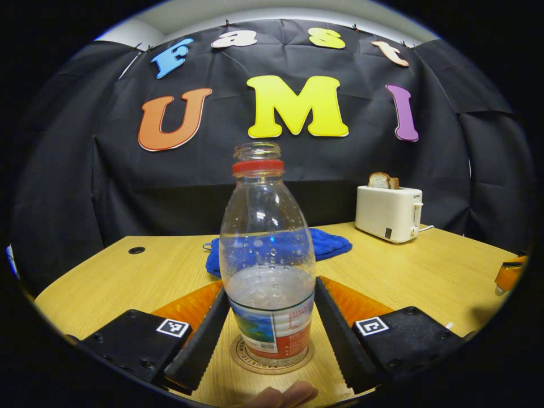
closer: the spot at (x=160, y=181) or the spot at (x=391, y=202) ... the spot at (x=391, y=202)
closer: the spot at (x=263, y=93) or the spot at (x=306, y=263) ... the spot at (x=306, y=263)
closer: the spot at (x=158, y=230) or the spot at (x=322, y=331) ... the spot at (x=322, y=331)
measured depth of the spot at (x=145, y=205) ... 52.2 centimeters
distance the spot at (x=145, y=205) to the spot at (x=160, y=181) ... 11.7 centimeters
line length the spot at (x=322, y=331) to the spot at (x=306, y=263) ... 15.3 centimeters
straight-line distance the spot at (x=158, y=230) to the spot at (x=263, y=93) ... 64.9 centimeters
